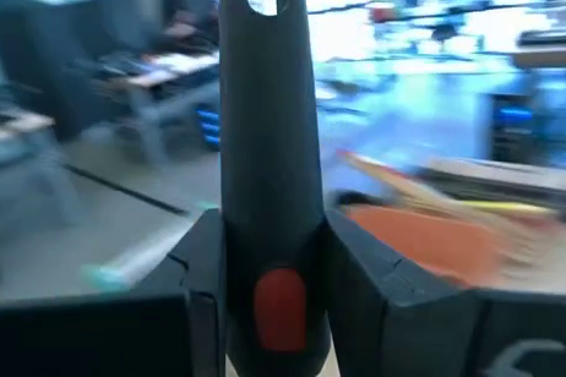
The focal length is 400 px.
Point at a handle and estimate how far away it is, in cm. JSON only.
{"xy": [277, 302], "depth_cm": 8.9}
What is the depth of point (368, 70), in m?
4.228
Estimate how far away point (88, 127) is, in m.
3.955
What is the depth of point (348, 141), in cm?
335.6
